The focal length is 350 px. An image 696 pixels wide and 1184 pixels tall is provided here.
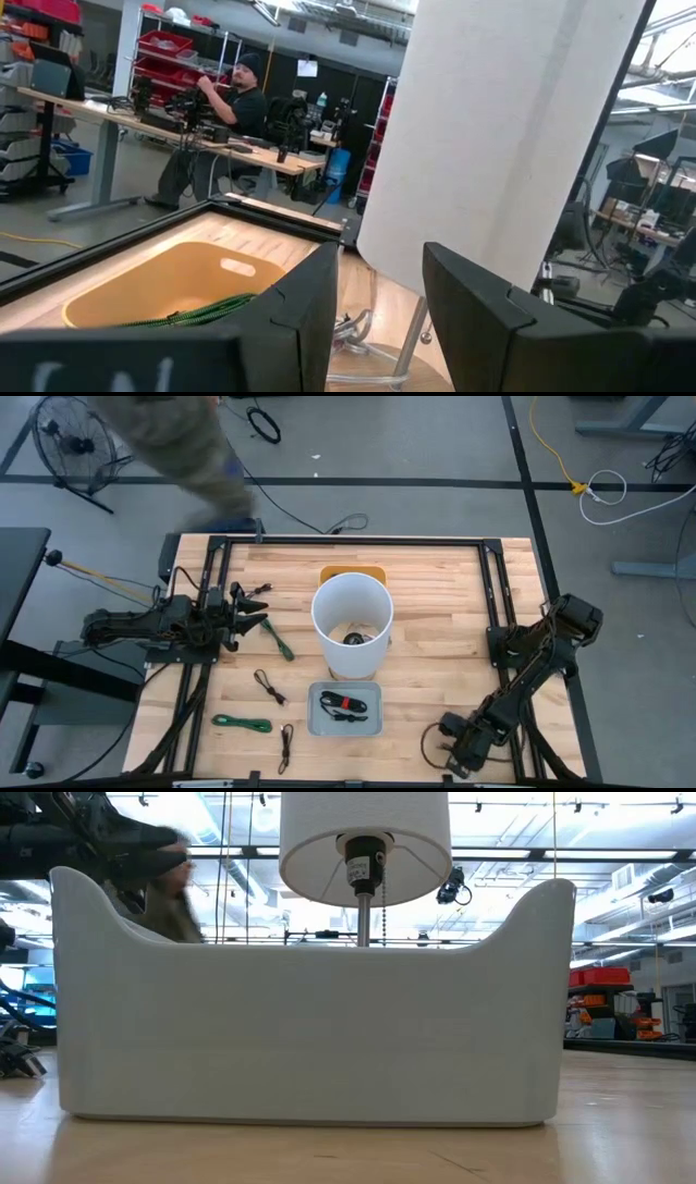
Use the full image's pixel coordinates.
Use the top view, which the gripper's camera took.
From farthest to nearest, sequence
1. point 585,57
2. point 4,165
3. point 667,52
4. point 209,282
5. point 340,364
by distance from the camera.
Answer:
1. point 667,52
2. point 4,165
3. point 209,282
4. point 340,364
5. point 585,57

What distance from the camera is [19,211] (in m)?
2.336

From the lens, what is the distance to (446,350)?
8.7 centimetres

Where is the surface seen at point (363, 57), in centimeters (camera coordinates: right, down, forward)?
(17.7, -197.9, 489.8)

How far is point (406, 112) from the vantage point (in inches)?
10.53

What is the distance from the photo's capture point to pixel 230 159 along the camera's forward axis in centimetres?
227.4

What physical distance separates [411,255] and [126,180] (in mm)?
3742

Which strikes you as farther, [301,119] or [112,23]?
[112,23]

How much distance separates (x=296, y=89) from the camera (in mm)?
4771

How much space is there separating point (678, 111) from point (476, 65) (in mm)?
5100

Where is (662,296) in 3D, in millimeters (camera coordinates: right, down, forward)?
(666, 206, 744)

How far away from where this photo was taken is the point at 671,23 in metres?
3.782

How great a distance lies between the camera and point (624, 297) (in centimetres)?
78.6

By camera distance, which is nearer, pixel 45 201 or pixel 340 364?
pixel 340 364

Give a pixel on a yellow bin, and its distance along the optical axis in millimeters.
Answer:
(164,286), 402 millimeters

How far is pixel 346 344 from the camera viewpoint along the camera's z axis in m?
0.390

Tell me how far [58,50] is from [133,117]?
596 mm

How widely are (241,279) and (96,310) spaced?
0.159 meters
